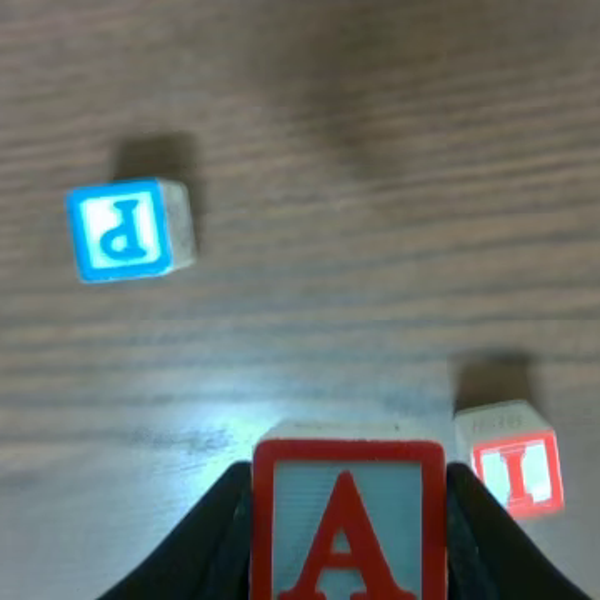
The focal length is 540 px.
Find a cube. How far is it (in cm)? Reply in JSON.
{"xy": [130, 215], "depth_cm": 17.1}
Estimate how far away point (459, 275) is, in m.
0.206
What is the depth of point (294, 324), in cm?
20.8
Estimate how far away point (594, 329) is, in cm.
21.0
